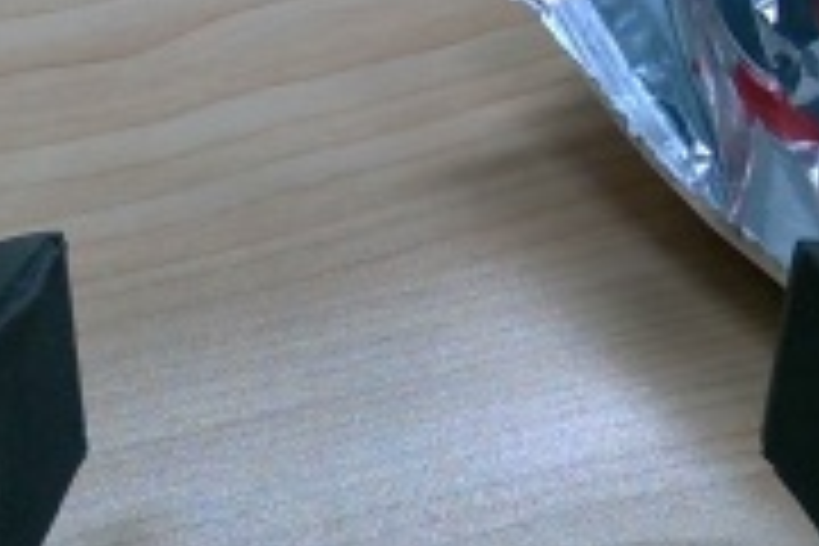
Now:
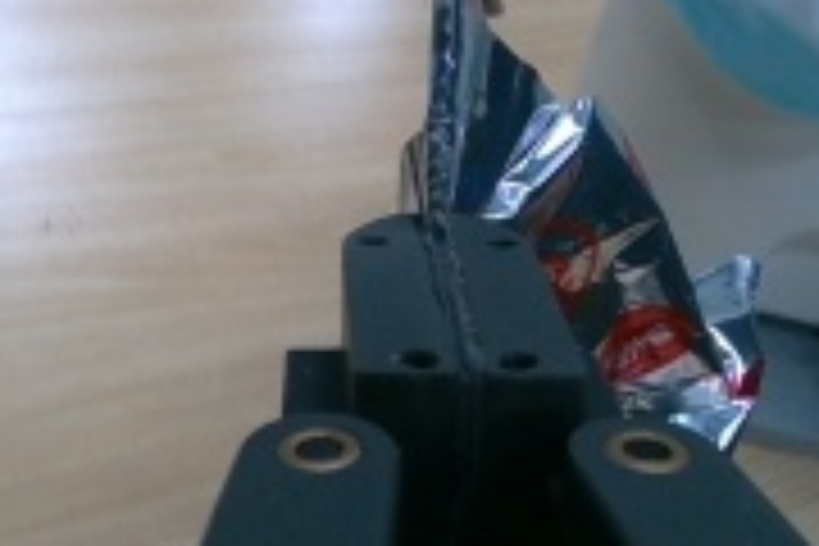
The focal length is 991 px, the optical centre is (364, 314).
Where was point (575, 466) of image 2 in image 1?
on the gripper
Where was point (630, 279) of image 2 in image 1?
moved
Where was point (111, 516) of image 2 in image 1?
out of view
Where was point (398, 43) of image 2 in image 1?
out of view
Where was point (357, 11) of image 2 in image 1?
out of view
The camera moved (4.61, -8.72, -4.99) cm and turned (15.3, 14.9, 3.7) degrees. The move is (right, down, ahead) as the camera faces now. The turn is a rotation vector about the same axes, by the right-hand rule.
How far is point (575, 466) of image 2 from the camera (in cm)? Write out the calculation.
Same point in image 1: it moves with the camera, so can't triangulate
Depth ≈ 7.7 cm
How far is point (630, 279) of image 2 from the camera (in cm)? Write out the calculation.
Same point in image 1: it moved, so can't triangulate
Depth ≈ 14.6 cm
